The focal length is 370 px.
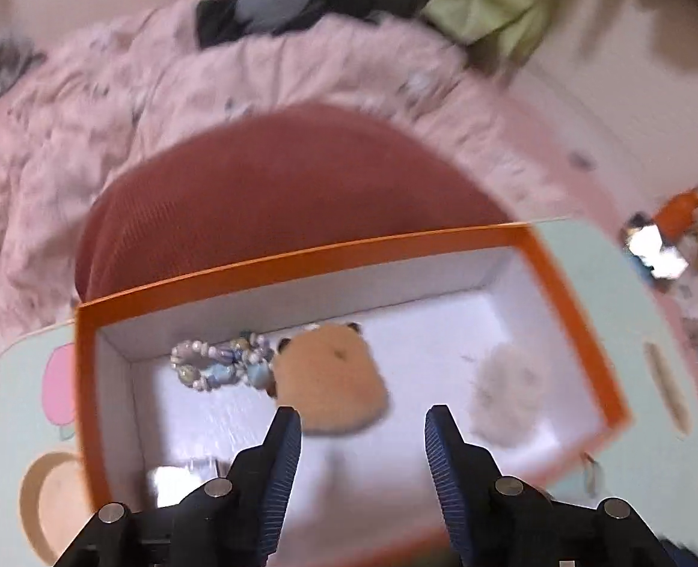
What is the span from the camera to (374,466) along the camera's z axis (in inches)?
6.70

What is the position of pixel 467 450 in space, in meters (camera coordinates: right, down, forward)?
(0.030, 0.042, 0.084)

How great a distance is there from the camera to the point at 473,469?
7.6cm

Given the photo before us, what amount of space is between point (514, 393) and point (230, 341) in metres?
0.161

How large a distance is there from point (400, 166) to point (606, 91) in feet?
2.446

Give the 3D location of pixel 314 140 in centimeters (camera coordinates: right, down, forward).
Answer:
(-2.7, -11.1, 26.9)

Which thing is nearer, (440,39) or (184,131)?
(184,131)

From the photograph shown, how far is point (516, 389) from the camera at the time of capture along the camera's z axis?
0.626 feet

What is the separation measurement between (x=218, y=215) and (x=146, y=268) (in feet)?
0.177

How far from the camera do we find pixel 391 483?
0.544 feet

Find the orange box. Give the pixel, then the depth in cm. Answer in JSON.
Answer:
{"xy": [568, 298], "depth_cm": 17.1}

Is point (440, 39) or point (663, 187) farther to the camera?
point (440, 39)

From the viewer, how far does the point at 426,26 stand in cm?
84.1

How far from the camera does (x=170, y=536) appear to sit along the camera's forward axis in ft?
0.188

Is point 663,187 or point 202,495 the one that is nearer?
point 202,495

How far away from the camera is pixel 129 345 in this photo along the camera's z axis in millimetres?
157

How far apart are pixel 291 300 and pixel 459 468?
11.9 cm

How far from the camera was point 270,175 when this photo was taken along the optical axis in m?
0.233
